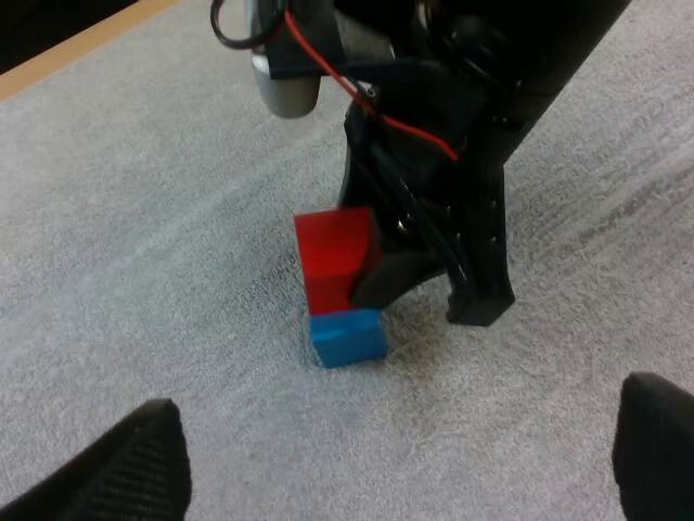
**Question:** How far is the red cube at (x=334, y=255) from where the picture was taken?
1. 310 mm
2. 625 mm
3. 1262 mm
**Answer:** 1

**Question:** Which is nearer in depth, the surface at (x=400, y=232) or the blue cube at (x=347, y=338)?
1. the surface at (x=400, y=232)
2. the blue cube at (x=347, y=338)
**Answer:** 1

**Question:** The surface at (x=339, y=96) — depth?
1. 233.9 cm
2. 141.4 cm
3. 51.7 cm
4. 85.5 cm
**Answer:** 3

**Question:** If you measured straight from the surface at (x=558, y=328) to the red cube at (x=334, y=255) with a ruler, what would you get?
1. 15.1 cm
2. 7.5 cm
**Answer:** 1

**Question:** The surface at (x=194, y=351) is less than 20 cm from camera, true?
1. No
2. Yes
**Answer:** 1

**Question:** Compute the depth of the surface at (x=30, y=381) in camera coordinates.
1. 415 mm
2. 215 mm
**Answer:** 1

